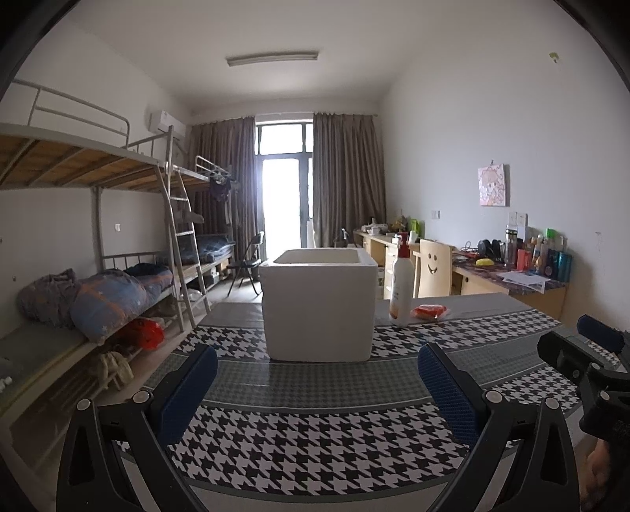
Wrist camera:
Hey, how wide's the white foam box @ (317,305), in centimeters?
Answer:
17.1 centimeters
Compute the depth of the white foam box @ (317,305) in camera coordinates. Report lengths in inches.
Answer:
13.9 inches
